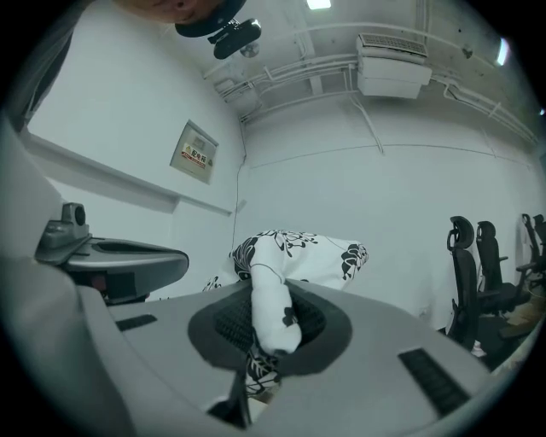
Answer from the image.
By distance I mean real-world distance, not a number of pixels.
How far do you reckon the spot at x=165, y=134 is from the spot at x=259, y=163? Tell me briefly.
Close to 0.94 m.
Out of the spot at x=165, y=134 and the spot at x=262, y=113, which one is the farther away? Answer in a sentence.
The spot at x=262, y=113 is the more distant one.
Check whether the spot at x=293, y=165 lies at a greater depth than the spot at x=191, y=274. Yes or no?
yes
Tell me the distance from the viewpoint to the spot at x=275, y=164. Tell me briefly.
Somewhere near 1.28 m.
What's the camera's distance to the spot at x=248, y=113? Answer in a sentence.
The camera is 1.36 m from the spot at x=248, y=113.
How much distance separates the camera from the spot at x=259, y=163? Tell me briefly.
Looks like 1.37 m.
